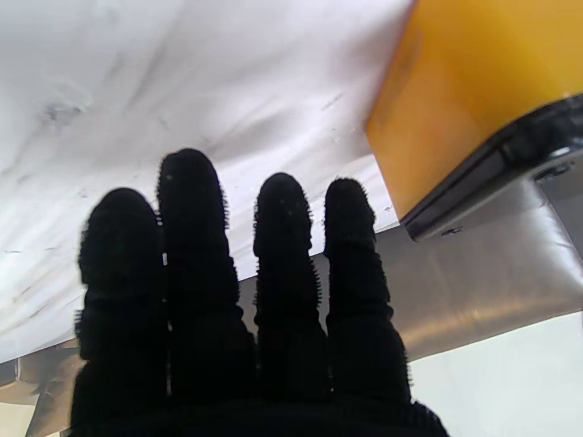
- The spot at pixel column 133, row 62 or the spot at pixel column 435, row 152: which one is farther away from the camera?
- the spot at pixel column 435, row 152
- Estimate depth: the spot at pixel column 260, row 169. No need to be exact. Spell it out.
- twenty-one centimetres
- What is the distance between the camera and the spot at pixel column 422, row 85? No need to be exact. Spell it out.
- fourteen centimetres
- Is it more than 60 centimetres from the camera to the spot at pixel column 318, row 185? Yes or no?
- no
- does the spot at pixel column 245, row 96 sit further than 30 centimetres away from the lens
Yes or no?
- no
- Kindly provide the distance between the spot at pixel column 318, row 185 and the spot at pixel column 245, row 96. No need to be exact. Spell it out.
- twelve centimetres
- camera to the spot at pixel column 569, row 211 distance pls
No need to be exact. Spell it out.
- fifty centimetres
